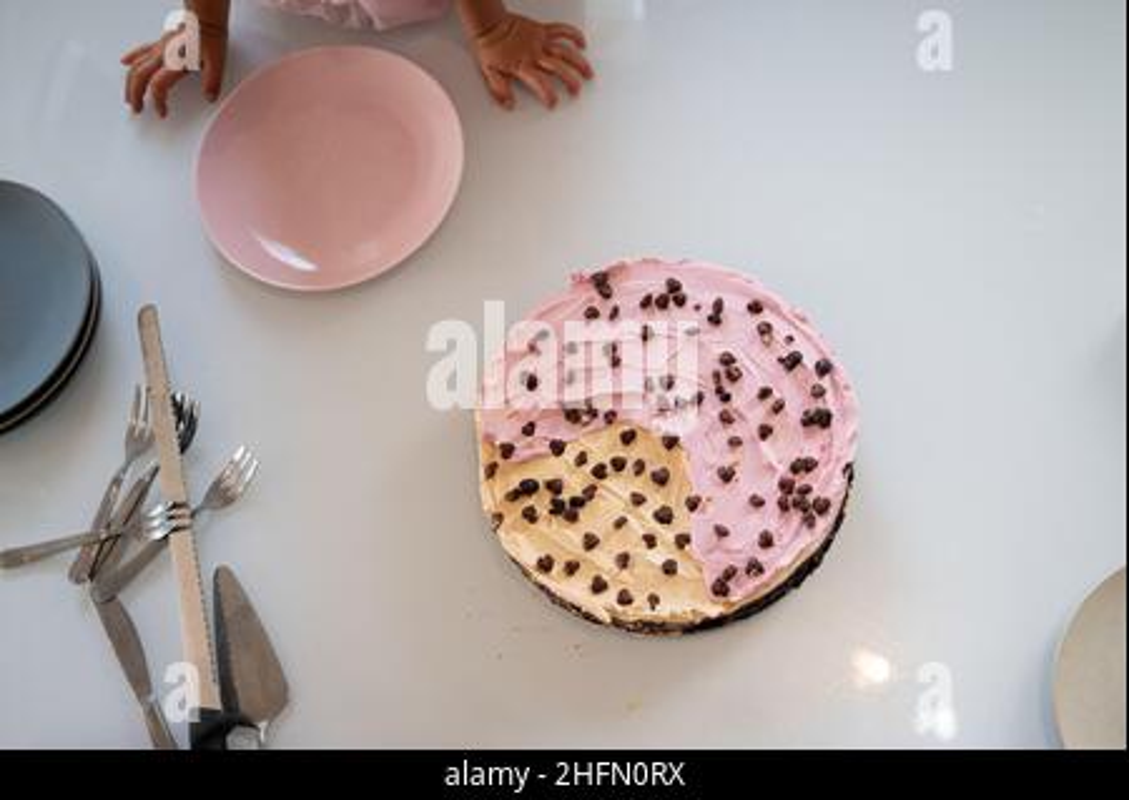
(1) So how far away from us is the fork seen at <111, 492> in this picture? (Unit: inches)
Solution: approx. 46.4in
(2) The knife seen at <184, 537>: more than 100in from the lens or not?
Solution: no
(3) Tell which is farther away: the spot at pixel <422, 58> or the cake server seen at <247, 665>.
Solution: the spot at pixel <422, 58>
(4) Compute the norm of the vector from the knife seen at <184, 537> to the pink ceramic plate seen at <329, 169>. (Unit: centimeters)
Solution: approx. 30.5cm
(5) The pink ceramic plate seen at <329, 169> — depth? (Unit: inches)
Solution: approx. 49.9in
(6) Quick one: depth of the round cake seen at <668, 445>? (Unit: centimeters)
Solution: approx. 111.0cm
